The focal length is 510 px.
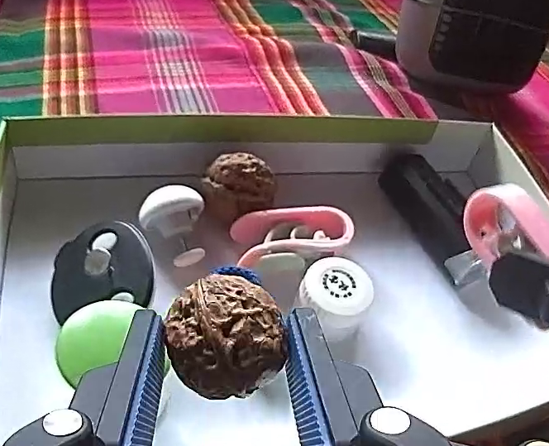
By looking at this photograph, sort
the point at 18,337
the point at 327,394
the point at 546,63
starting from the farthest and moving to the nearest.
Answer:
the point at 546,63, the point at 18,337, the point at 327,394

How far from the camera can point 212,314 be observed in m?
0.111

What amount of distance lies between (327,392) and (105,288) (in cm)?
9.8

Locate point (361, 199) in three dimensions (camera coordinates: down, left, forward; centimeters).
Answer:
(-1.1, -4.2, 24.3)

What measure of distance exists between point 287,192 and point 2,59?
0.194 m

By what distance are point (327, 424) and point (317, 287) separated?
0.100 metres

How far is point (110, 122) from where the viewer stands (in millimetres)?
198

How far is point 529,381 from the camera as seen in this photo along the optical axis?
7.54 inches

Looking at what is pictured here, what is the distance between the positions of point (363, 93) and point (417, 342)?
6.93 inches

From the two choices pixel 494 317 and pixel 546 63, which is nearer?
pixel 494 317

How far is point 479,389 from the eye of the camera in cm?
18.6

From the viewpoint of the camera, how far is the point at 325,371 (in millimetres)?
95

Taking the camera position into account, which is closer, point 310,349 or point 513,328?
point 310,349

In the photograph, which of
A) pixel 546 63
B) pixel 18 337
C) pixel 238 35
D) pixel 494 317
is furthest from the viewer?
pixel 546 63

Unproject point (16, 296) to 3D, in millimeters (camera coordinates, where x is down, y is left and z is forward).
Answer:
(29, 95, 171)

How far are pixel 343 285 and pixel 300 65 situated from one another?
0.184 metres

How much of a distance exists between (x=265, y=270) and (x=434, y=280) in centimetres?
8.1

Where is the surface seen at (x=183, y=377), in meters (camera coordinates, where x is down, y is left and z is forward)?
(0.036, 0.020, 0.113)

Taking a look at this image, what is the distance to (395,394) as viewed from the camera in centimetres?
17.9

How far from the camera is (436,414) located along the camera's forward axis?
6.91 inches

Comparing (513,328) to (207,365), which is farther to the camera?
(513,328)

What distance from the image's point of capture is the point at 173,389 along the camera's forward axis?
0.163 meters

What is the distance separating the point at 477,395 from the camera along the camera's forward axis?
184 mm
